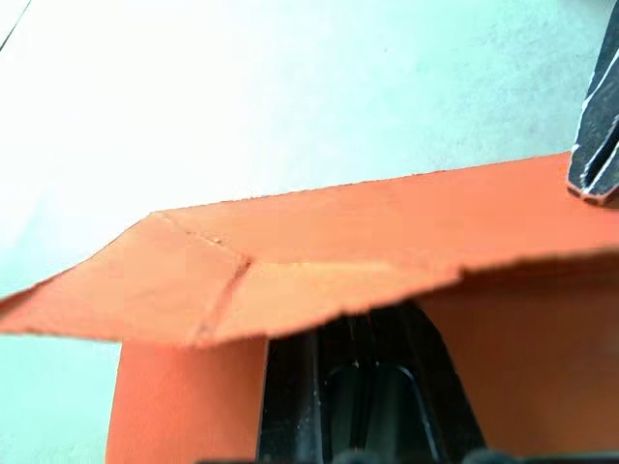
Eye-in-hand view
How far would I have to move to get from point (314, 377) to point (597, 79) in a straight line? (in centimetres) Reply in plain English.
As the crow flies, point (314, 377) to point (597, 79) is 8.6 cm.
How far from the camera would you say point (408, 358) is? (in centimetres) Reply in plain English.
Point (408, 358) has a depth from the camera of 6.3 cm.
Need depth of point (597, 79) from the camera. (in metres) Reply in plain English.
The camera sees point (597, 79) at a depth of 0.082 m.
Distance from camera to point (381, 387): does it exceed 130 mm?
no
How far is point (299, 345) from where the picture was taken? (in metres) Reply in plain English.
The range from the camera to point (299, 345) is 0.065 m.
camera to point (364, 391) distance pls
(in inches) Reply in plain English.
Relative to the camera, point (364, 391) sits at a depth of 2.4 in.
